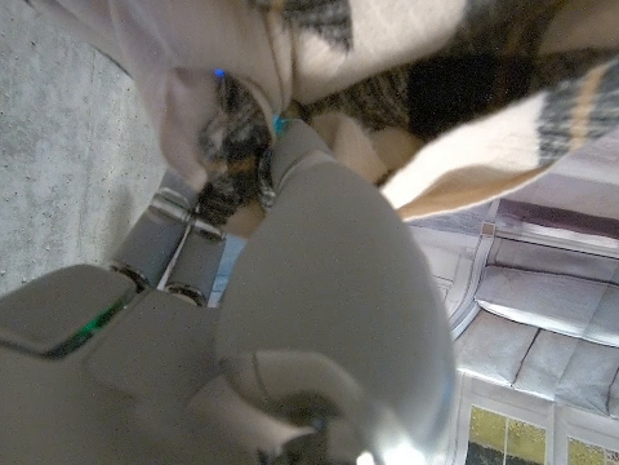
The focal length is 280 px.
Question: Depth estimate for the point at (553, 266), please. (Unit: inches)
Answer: 25.4in

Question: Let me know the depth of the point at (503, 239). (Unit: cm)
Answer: 61.3cm

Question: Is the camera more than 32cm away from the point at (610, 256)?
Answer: Yes

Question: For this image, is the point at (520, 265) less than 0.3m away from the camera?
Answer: No

